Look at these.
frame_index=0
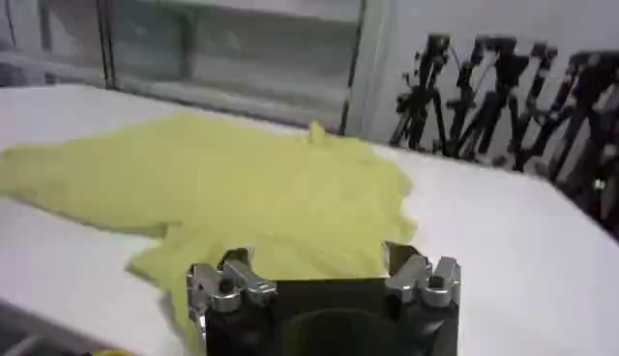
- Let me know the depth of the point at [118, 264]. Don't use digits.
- twenty-three centimetres
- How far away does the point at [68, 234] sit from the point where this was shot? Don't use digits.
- twenty-five centimetres
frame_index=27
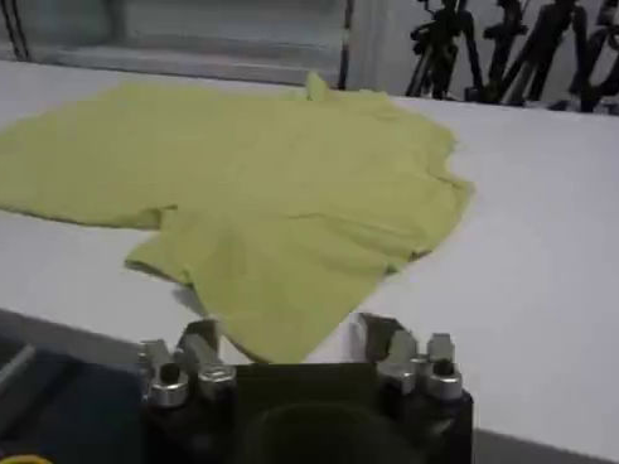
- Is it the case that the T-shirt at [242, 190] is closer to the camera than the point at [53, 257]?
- no
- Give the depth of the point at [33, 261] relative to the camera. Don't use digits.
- twenty-seven centimetres
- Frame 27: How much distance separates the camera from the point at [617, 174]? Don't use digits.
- forty-six centimetres
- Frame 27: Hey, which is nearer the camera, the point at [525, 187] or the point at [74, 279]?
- the point at [74, 279]
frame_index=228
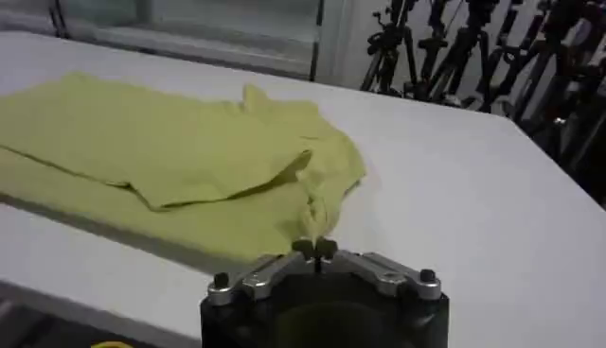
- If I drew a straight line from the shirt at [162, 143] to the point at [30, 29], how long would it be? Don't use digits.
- one hundred thirty-seven centimetres
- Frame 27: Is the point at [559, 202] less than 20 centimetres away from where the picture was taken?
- no
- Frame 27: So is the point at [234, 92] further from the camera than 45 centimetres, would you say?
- yes
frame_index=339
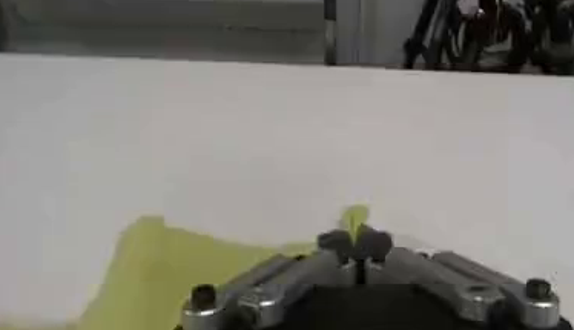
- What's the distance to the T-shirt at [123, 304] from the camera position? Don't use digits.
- twenty-one centimetres
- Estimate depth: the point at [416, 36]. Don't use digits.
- one hundred thirteen centimetres
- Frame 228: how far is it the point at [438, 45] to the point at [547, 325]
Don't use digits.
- one hundred six centimetres
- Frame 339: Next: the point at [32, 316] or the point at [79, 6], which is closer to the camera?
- the point at [32, 316]
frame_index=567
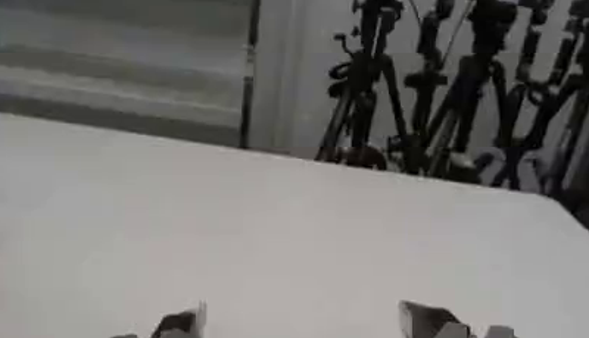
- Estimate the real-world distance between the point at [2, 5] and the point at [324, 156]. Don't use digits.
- one hundred five centimetres
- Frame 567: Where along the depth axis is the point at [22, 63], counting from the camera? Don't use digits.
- one hundred twenty-eight centimetres
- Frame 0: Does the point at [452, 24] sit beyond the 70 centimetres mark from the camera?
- yes
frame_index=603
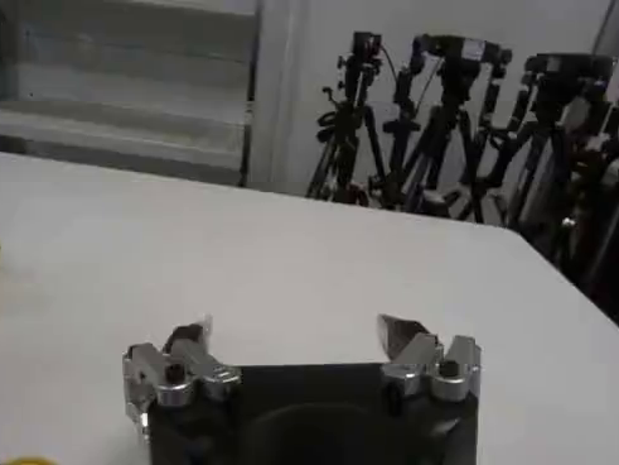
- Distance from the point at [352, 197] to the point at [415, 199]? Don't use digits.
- nineteen centimetres
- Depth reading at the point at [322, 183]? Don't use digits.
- one hundred sixteen centimetres
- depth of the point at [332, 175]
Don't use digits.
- one hundred fifteen centimetres
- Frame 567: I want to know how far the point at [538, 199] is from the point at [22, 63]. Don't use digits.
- one hundred twenty-five centimetres
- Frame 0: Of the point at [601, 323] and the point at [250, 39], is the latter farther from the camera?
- yes
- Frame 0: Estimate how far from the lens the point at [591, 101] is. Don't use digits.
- one hundred four centimetres
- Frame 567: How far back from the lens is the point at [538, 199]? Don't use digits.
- sixty-three centimetres
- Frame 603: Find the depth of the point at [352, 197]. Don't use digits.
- one hundred fifteen centimetres
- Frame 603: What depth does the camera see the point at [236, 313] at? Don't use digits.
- thirty-five centimetres
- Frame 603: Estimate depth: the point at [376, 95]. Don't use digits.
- one hundred forty-seven centimetres
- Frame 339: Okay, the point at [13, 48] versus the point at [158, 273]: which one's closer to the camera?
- the point at [158, 273]
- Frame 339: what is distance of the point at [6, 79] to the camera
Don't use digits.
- thirty-eight centimetres
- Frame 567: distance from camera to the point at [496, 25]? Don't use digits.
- one hundred twelve centimetres
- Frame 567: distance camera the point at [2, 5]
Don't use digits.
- one hundred forty-five centimetres
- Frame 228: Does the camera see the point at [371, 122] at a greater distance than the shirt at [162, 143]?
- yes
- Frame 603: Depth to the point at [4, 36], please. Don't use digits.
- one hundred thirty-one centimetres
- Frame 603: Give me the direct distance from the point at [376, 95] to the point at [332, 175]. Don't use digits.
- forty-eight centimetres
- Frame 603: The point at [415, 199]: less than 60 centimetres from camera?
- no
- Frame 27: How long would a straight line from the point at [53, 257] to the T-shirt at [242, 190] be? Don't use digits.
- sixteen centimetres
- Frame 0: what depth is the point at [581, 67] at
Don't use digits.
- one hundred six centimetres
